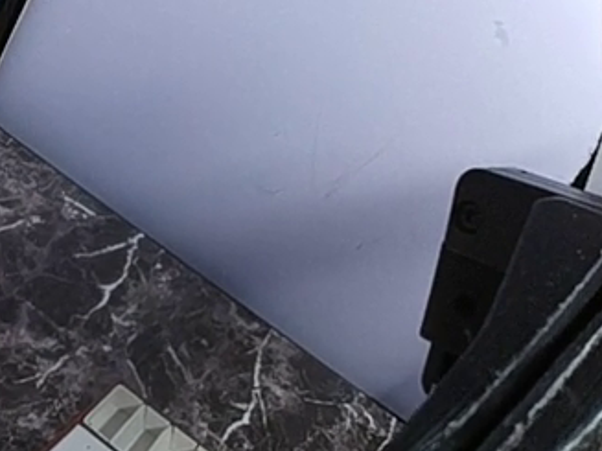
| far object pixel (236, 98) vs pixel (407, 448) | pixel (236, 98) |
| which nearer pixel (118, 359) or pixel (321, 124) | pixel (118, 359) |
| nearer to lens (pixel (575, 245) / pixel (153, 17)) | pixel (575, 245) |
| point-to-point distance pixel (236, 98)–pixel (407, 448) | 64.5 cm |
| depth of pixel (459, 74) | 63.3 cm |
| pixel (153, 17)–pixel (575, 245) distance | 66.5 cm |
